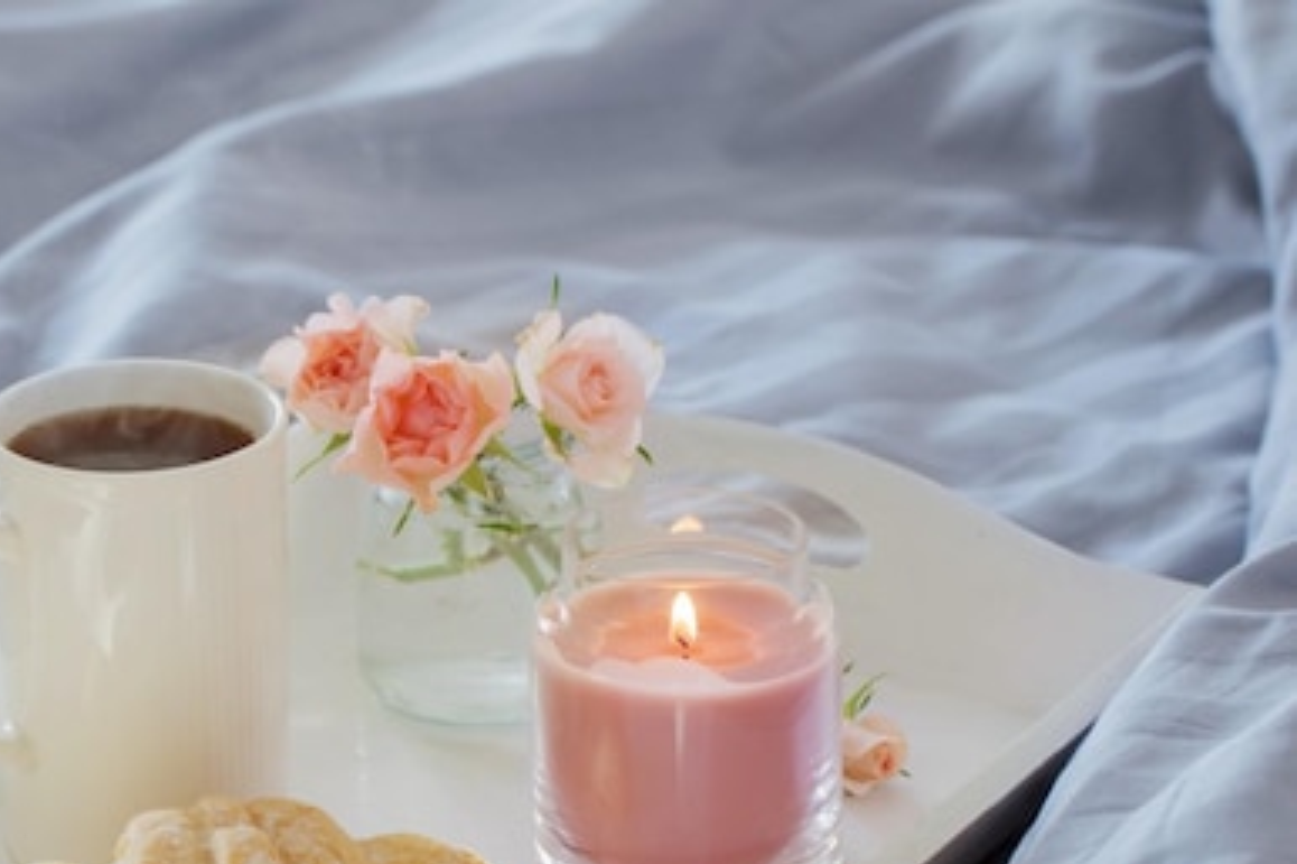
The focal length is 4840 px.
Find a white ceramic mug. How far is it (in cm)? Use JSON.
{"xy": [115, 610], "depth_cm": 123.7}
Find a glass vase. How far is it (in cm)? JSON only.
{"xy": [462, 590], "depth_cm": 134.0}
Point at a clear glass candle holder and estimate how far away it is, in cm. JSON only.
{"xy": [690, 721], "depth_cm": 120.7}
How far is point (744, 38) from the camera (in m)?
1.715
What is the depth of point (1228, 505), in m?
1.454
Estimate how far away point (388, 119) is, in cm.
170.3
